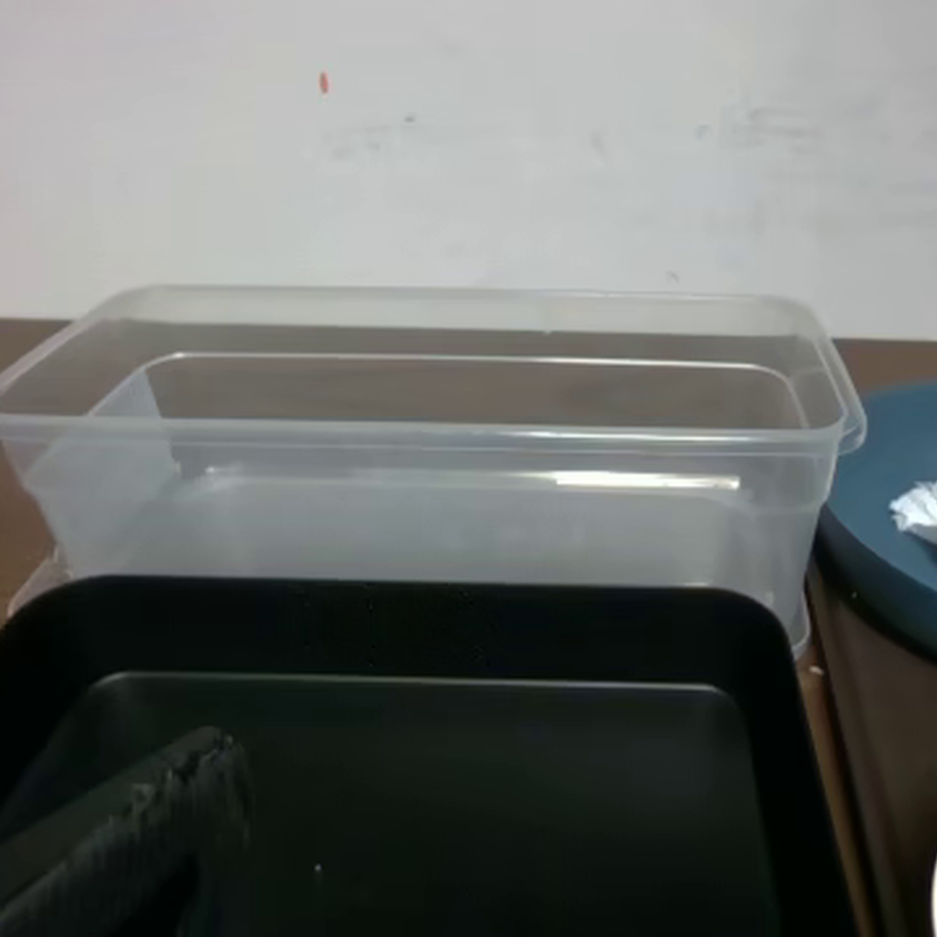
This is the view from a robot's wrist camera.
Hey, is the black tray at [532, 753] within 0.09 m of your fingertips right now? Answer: No
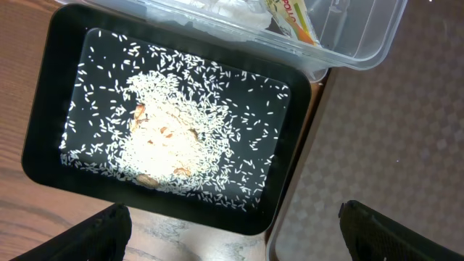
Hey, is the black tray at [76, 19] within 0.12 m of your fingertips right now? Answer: No
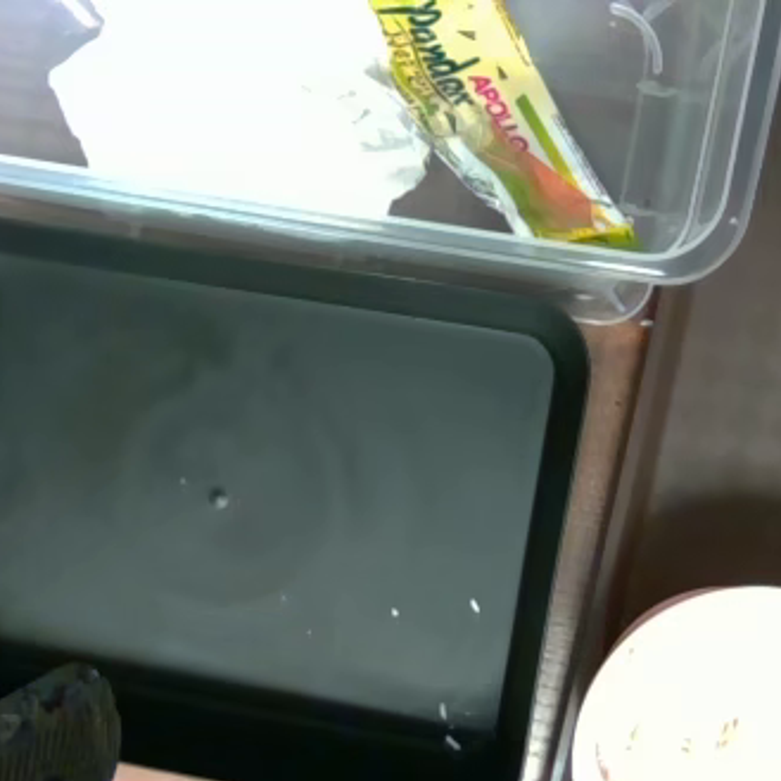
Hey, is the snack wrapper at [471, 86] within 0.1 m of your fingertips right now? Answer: No
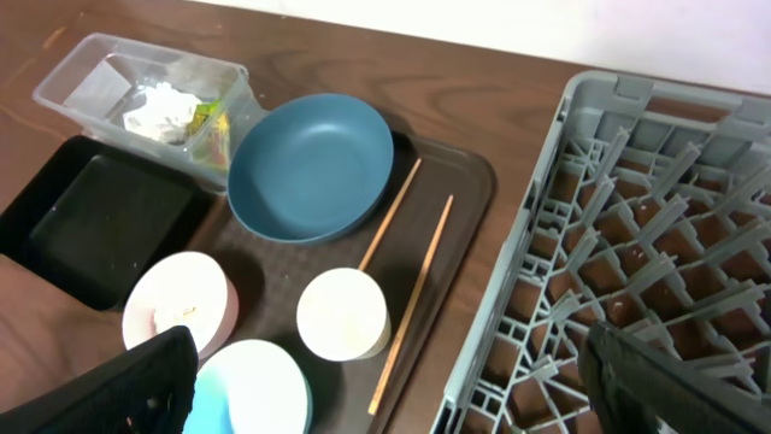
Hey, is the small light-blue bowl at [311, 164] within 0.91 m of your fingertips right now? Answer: Yes
